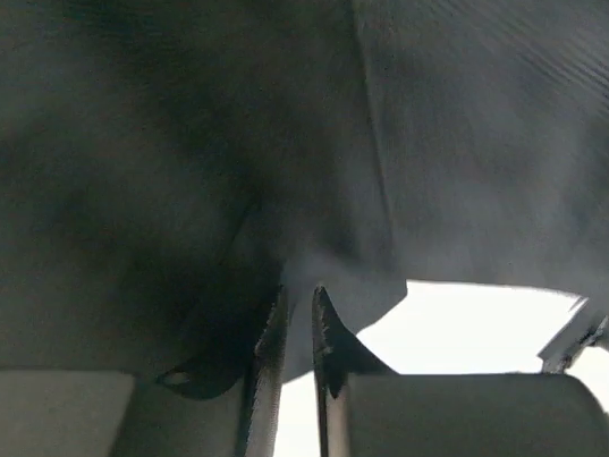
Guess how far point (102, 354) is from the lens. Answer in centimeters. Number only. 12.5
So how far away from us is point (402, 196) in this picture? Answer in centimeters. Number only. 15.8
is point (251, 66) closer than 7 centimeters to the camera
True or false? false
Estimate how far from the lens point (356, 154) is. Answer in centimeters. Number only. 14.5
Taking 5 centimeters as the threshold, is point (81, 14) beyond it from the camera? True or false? true
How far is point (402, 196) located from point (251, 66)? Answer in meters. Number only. 0.071
